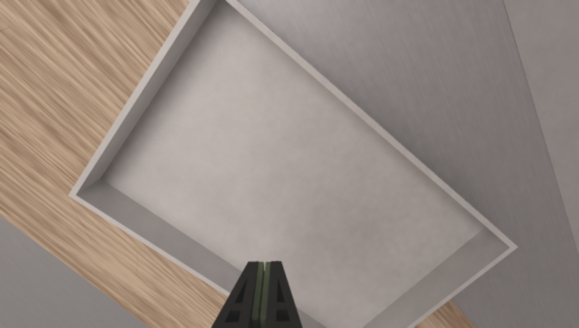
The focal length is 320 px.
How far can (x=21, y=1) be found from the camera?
0.693ft

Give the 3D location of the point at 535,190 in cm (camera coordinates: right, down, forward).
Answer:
(19.6, 2.1, 25.2)

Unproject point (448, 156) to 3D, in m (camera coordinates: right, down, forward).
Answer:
(0.122, -0.006, 0.244)

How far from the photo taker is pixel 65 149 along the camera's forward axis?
247mm

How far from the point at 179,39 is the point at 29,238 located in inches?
9.10

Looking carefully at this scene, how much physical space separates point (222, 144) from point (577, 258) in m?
0.317

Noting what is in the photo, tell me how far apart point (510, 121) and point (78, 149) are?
0.328m

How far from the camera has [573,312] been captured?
295mm

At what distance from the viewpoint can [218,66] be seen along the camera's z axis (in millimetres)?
220

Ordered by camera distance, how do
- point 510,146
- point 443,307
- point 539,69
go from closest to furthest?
1. point 510,146
2. point 443,307
3. point 539,69

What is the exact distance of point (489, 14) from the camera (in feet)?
0.684

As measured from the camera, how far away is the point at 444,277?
26.2cm

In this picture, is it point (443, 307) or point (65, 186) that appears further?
point (443, 307)

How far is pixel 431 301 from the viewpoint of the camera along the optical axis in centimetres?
25.7

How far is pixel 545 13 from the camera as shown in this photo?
81.5 centimetres

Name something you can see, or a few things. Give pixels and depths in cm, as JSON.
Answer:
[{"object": "tray", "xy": [281, 181], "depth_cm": 25.0}]

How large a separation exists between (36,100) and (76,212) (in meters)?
0.094
